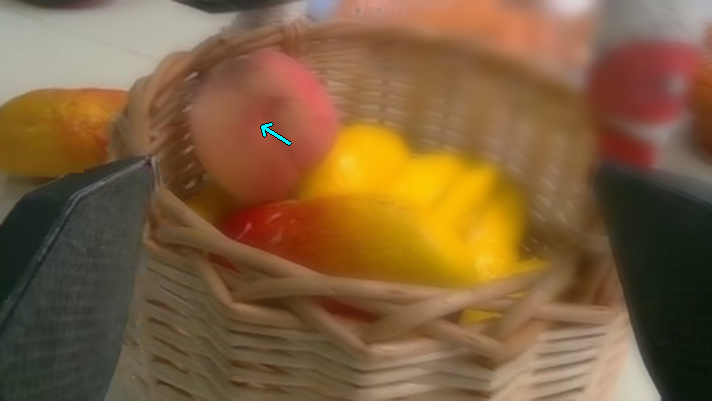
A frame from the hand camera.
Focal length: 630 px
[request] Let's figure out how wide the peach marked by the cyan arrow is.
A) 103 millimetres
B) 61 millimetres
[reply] B
